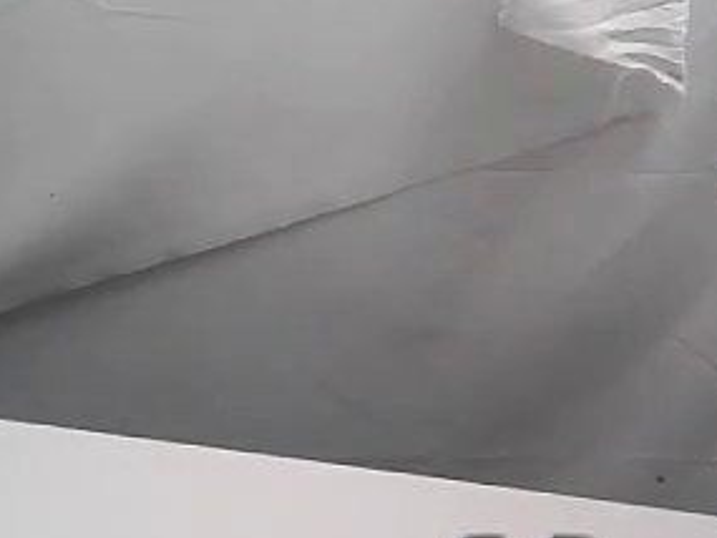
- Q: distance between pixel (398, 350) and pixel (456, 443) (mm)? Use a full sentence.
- Measured in 3D, the distance from pixel (398, 350) to pixel (456, 443) is 92 millimetres.
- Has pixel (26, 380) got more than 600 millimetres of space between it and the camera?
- Yes
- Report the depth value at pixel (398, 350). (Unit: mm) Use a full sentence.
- From where the picture was taken, pixel (398, 350) is about 986 millimetres away.
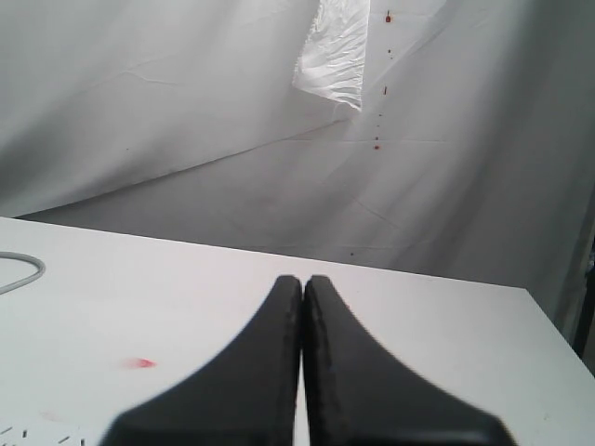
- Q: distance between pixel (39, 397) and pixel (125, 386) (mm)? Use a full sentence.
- Measured in 3D, the distance from pixel (39, 397) to pixel (125, 386) is 67 millimetres.
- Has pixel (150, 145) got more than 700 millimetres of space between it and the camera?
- Yes
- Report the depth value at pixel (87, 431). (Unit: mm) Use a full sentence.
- From where the picture was taken, pixel (87, 431) is about 324 millimetres away.
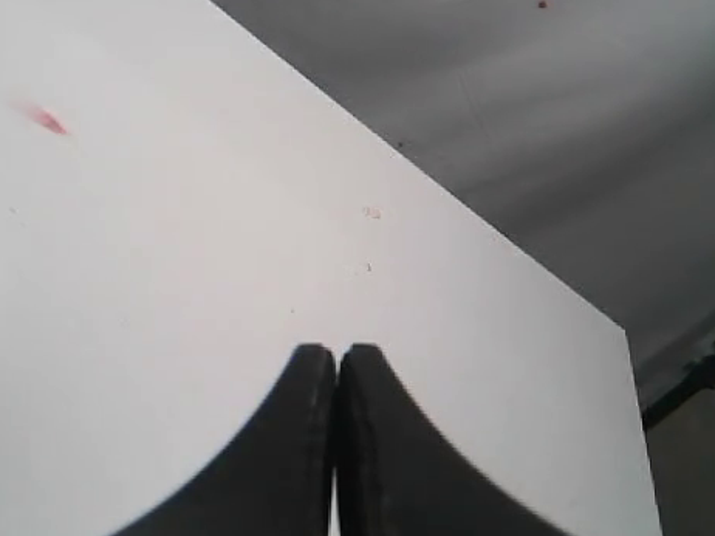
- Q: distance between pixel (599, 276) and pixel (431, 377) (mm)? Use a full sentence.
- Measured in 3D, the distance from pixel (599, 276) to pixel (431, 377) is 618 millimetres.
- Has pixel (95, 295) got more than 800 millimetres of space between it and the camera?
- No
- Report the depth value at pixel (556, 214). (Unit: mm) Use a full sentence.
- From where the picture was taken, pixel (556, 214) is about 1009 millimetres away.
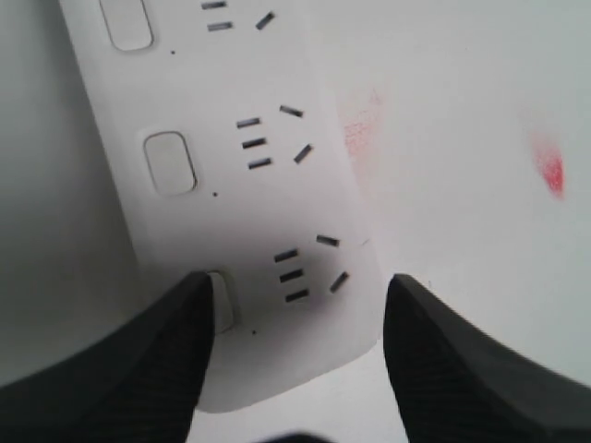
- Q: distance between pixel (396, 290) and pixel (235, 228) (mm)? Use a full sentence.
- Measured in 3D, the distance from pixel (396, 290) to pixel (235, 228) is 51 millimetres.
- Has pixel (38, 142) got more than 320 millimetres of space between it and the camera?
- No
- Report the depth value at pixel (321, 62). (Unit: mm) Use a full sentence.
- From where the picture was taken, pixel (321, 62) is about 177 millimetres away.
